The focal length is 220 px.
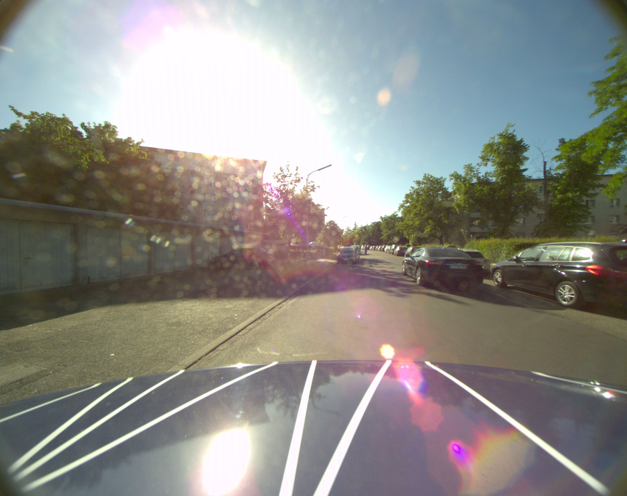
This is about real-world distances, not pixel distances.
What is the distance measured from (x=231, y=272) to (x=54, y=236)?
7.23m

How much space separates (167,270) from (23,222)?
5.61 m

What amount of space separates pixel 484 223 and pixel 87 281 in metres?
44.4

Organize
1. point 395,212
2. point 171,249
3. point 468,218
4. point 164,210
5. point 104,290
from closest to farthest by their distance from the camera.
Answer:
point 104,290, point 171,249, point 164,210, point 468,218, point 395,212

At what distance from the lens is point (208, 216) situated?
128ft

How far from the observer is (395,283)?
30.7 feet

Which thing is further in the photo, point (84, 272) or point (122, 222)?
point (122, 222)

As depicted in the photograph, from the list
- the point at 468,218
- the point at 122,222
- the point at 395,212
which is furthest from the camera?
the point at 395,212

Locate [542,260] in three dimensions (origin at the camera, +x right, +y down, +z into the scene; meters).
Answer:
(6.49, 0.29, 6.26)

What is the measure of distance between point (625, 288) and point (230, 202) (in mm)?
39560

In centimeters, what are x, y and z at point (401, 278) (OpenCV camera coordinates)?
(421, 138, 1074)

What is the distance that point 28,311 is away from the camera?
18.6ft

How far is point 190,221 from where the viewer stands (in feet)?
116

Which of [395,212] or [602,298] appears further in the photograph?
[395,212]

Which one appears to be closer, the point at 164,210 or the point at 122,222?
the point at 122,222

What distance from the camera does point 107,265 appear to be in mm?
9191

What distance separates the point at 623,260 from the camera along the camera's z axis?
4.56m

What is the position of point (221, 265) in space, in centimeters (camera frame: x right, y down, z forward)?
(-593, 92, 1396)

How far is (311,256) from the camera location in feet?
77.0

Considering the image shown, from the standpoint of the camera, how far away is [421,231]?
44.6 metres

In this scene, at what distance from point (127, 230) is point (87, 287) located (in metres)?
2.72

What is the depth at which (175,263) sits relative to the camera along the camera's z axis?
1253 cm

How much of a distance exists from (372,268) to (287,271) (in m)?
6.14
